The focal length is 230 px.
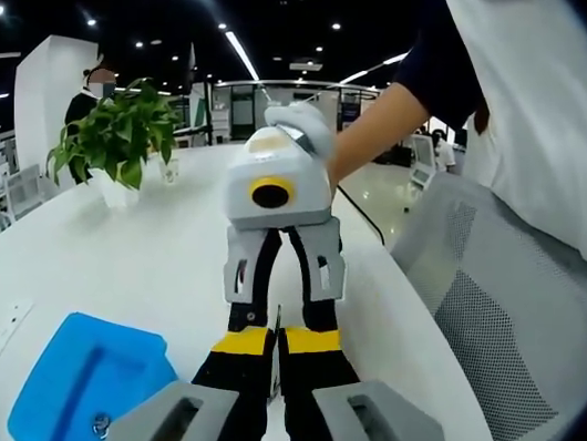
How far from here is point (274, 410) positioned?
145mm

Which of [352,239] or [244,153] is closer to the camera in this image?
[244,153]

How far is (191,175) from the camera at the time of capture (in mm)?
817

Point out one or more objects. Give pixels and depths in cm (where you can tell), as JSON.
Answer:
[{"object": "potted plant", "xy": [121, 133], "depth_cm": 37.8}, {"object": "mesh chair", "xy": [491, 320]}]

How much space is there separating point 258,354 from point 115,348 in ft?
0.627

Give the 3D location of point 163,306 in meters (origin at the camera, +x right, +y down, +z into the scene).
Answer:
(-0.158, 0.106, 0.241)

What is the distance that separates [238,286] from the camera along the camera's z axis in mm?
167

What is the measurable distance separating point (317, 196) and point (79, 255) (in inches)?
17.85

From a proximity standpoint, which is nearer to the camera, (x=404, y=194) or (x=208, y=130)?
(x=208, y=130)

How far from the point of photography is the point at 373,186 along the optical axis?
407.3 cm

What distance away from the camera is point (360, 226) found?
465mm

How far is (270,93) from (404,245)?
5927mm

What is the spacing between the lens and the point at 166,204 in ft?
1.789

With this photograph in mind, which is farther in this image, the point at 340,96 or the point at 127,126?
the point at 340,96

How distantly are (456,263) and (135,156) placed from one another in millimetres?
666

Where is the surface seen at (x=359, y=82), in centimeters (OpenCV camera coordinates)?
(190.5, -380.9, 551.6)

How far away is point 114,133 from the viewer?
0.388 meters

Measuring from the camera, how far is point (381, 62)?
4291 millimetres
